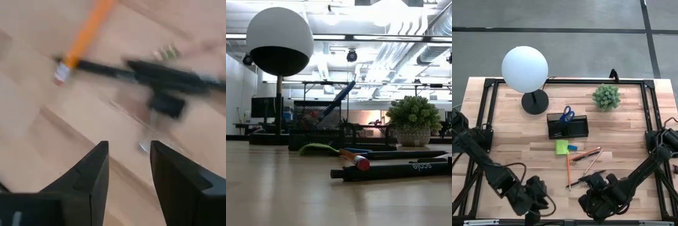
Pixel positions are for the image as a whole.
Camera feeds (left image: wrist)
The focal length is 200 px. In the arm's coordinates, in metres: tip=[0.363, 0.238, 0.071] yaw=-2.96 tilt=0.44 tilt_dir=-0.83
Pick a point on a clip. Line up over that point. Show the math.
Clip: pixel (167, 105)
Spot straight below the gripper: (145, 134)
Offset right in the picture ≈ 0.018 m
Offset up in the picture ≈ 0.027 m
Picture right, in the arm's axes = (cos(yaw), sin(yaw)) = (cos(-2.96), sin(-2.96)) = (-0.984, -0.181)
Picture up, in the arm's axes = (-sin(yaw), cos(yaw)) = (0.181, -0.984)
Move = offset right × picture right + offset up × picture up = 0.018 × (-0.984, -0.181) + 0.027 × (0.181, -0.984) = (-0.013, -0.030) m
Goal = tip + move = (0.363, 0.238) + (-0.013, -0.030) = (0.350, 0.208) m
Length of the move = √((-0.013)² + (-0.030)²) = 0.033 m
Lined up before the move (within 0.02 m)? 0.033 ≥ 0.02, so no
